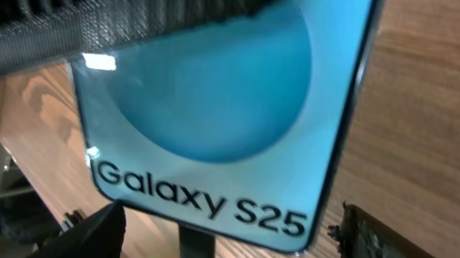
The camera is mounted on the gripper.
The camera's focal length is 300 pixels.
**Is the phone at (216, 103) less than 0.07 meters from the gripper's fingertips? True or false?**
True

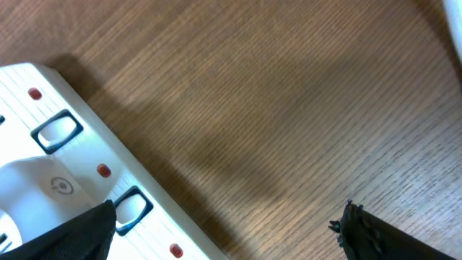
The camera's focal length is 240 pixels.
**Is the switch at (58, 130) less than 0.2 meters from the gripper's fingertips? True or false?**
True

